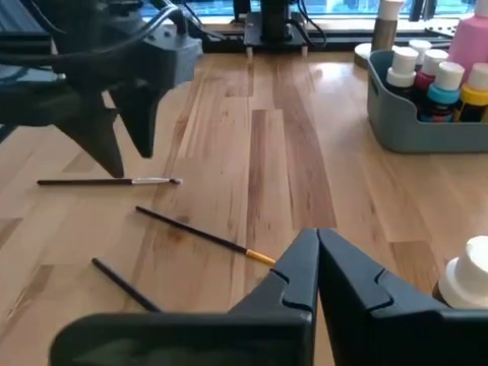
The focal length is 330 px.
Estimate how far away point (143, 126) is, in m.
0.325
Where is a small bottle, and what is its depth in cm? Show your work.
Location: (442, 95)
Endpoints: (434, 121), (454, 63)
Apparent size = √((454 - 434)² + (121 - 63)²) = 61 px
Physical size ≈ 6.6 cm
Distance from the camera = focal length · physical size / apparent size = 330 · 6.6 / 61 = 35.7 cm
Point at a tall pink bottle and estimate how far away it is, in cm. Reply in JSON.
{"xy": [481, 28], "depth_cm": 35.3}
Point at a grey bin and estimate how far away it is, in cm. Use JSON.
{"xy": [407, 135], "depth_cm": 38.0}
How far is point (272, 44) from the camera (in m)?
0.627
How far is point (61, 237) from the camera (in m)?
0.303
